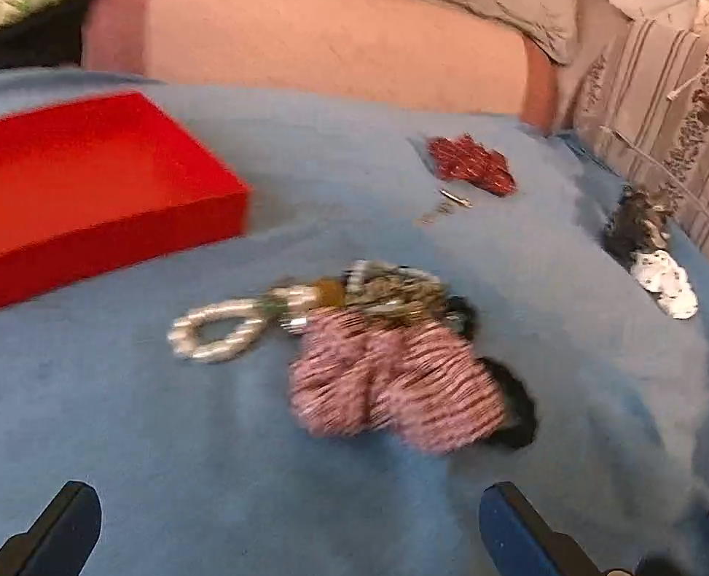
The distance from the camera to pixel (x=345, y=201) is 35.8 centimetres.
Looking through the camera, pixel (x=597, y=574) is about 6.2 centimetres away.
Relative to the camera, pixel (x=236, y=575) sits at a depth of 13.1 centimetres.
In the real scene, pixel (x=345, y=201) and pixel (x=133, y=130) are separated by 22.0 centimetres, point to point.
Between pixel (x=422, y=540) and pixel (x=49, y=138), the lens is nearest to pixel (x=422, y=540).
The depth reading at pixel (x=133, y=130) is 37.8 centimetres.
